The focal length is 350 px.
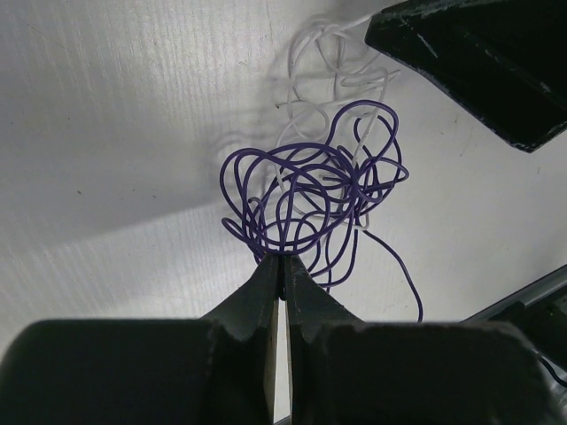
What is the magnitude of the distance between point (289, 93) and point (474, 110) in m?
0.078

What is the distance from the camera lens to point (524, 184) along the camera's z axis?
0.304 meters

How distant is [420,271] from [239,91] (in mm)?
214

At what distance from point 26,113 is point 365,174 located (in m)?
0.157

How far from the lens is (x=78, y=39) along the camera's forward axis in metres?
0.115

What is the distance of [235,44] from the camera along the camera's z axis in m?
0.139

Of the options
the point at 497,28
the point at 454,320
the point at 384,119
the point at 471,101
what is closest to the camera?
the point at 497,28

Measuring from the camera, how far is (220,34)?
0.135 meters

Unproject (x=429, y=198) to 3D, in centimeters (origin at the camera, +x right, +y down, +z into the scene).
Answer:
(10.2, -1.4, 24.7)

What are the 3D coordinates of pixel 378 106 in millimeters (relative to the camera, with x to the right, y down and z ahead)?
(48, -58, 180)

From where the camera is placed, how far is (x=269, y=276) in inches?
4.31

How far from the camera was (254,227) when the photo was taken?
0.175m

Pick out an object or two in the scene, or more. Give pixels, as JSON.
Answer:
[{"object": "dark purple wire", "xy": [310, 190]}, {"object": "white wire", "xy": [311, 84]}]

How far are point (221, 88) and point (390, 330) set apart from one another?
134mm

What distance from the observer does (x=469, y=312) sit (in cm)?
37.6

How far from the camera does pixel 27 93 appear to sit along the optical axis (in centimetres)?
11.5

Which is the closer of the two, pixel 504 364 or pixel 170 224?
pixel 504 364

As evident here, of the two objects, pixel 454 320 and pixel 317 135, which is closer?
pixel 317 135
